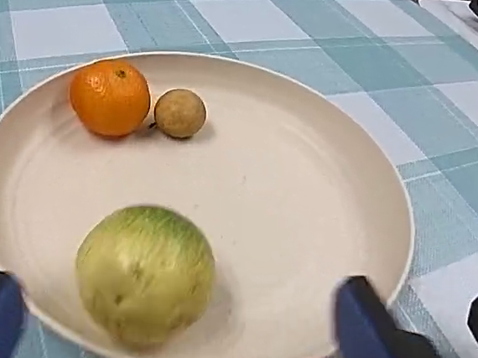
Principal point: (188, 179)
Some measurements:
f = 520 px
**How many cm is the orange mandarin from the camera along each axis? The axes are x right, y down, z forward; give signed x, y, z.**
[-3.3, -2.2, 24.8]

